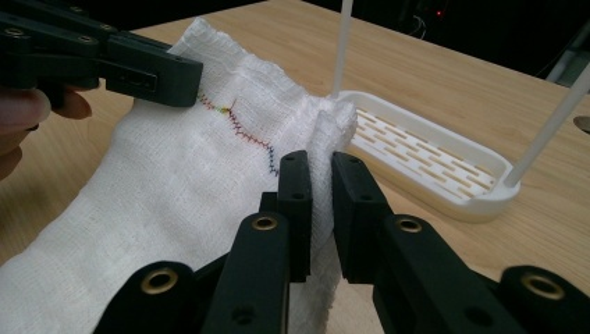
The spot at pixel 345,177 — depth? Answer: 86 mm from the camera.
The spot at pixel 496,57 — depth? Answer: 1338 mm from the camera.
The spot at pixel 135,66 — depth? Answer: 138 mm from the camera.
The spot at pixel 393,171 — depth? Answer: 233 mm from the camera.
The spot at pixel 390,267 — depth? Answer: 67 mm from the camera.
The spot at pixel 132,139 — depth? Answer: 152 mm from the camera.
